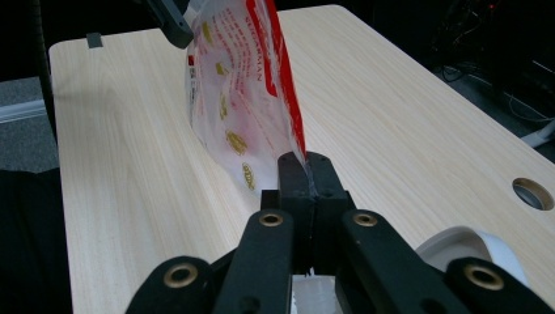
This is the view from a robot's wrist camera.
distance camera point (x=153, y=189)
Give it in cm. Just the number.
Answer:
31.5
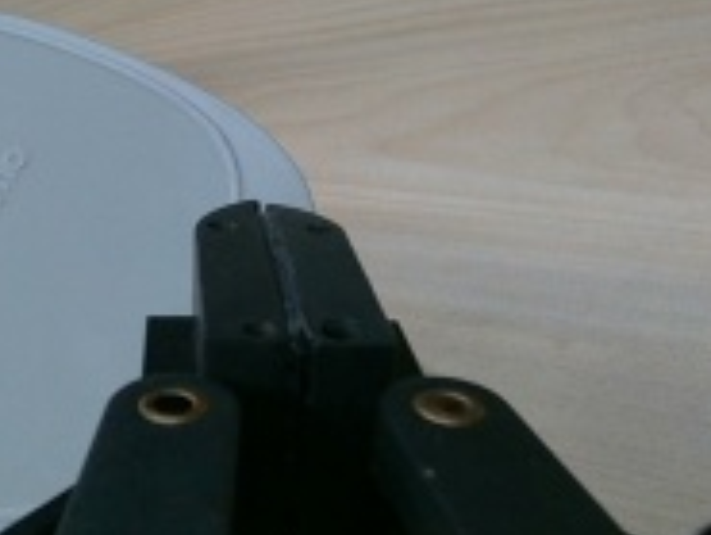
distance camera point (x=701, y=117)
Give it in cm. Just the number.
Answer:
23.5
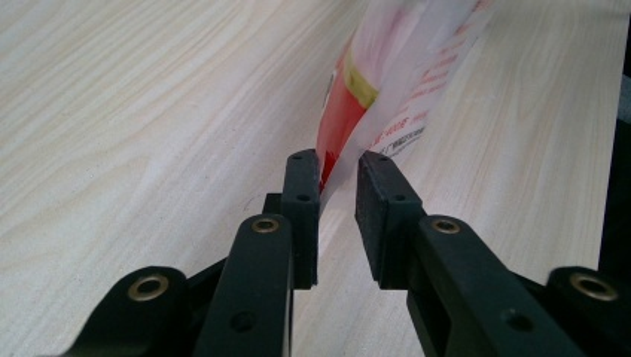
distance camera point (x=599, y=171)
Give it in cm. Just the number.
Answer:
21.1
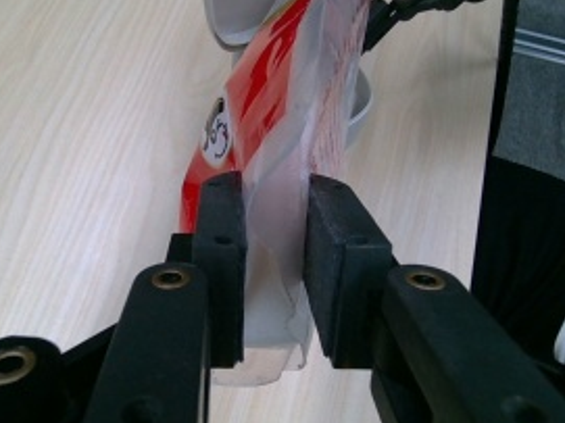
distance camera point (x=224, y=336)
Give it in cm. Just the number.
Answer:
8.7
